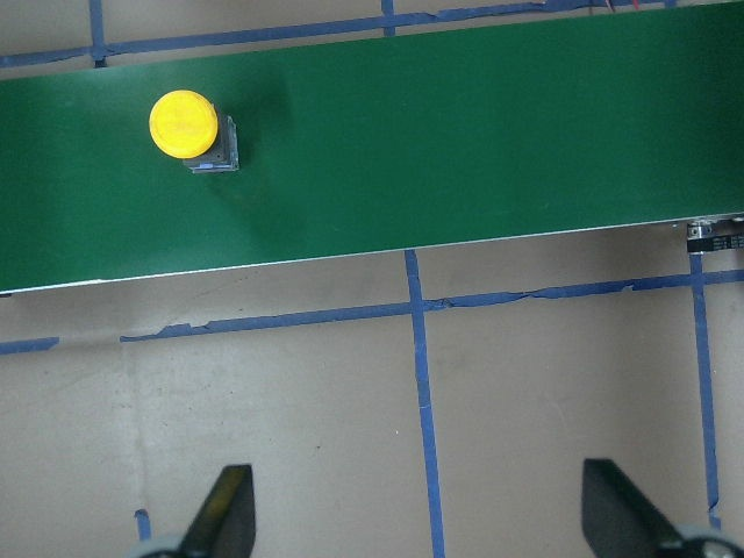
tcp to the yellow button at (181, 116) along the approach axis, how far
Tell me briefly.
Approximately 7.3 inches.
tcp to the green conveyor belt at (566, 124) along the approach axis, how far
Tell me briefly.
Approximately 9.4 inches.
Should the end effector go left or right so it's aligned with the yellow button at (181, 116)? Tell me briefly.
Looks like left.
Figure out whether the green conveyor belt at (566, 124) lies left or right of the hand. Tell me briefly.
Confirmed: right.
